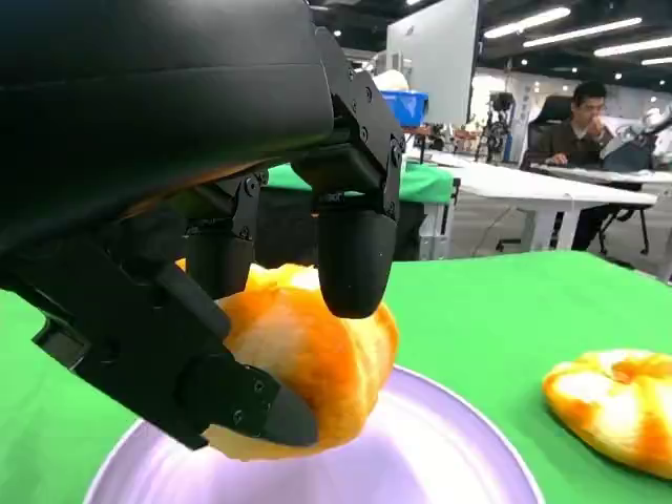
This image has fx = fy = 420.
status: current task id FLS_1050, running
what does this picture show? a black gripper holding a piece of what looks like bread above a light purple plate on a green surface, in a large office or lab space.
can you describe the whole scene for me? a black robotic gripper is holding a golden bread-like item over a pale purple plate on a green tabletop, with another similar piece off to the right. behind it is a big indoor workspace with white tables, bright strip lights and a man sitting at a desk.
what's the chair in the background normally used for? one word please sitting
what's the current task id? it's FLS_1050
How far does the person at (584, 126) sit from the lilac plate at (441, 462)? Answer in a sentence. The lilac plate at (441, 462) and the person at (584, 126) sit about 271.2 centimeters from each other.
So how far away from us is the point at (82, 161) in this picture? Answer in a sentence. The estimated depth of the point at (82, 161) from the camera is 5.6 centimeters.
